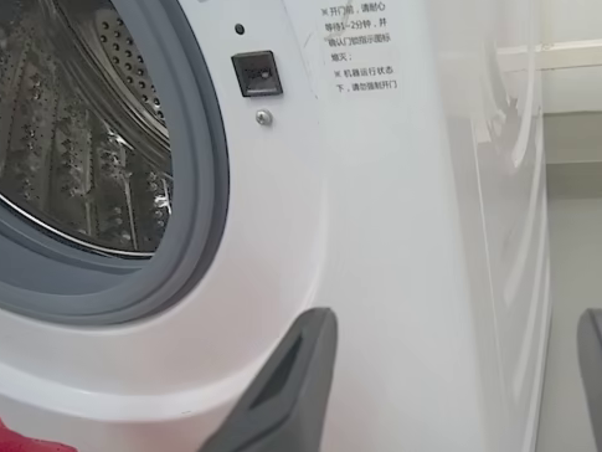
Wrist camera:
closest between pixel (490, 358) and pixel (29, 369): pixel (490, 358)
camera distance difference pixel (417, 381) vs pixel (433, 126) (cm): 8.3
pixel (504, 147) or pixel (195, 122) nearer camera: pixel (195, 122)
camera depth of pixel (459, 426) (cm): 37.1
